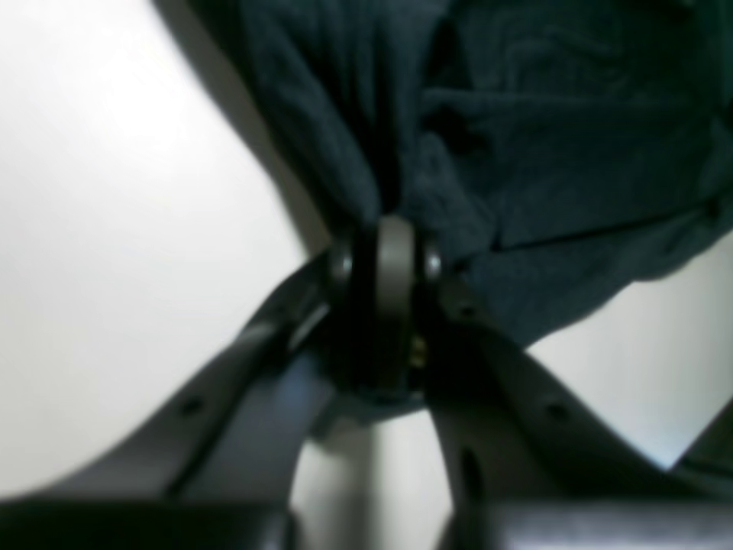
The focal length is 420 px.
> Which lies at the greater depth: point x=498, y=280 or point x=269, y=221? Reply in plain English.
In this photo, of point x=498, y=280 and point x=269, y=221, the more distant one is point x=498, y=280.
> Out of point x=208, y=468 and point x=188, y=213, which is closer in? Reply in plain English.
Between point x=188, y=213 and point x=208, y=468, the nearer to the camera turns out to be point x=208, y=468.
